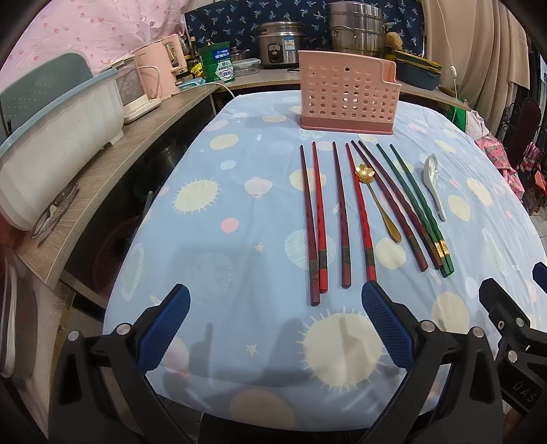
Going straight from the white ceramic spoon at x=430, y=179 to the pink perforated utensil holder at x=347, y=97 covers 19 centimetres.
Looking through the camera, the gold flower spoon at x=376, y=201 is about 23 centimetres away.
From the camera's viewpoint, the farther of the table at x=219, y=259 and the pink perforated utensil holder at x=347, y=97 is the pink perforated utensil holder.
